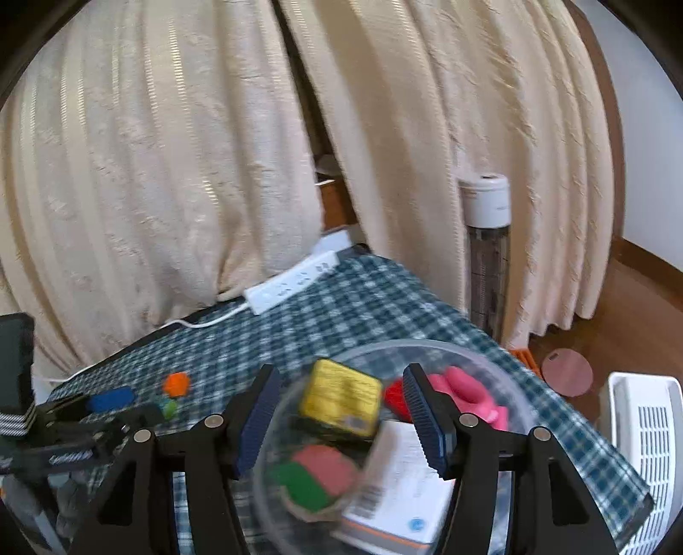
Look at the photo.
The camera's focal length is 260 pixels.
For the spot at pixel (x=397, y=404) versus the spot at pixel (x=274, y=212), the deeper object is the spot at pixel (x=274, y=212).
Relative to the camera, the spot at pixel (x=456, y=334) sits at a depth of 28.2 centimeters.
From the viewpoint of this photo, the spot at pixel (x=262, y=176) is 34.8 centimeters away.
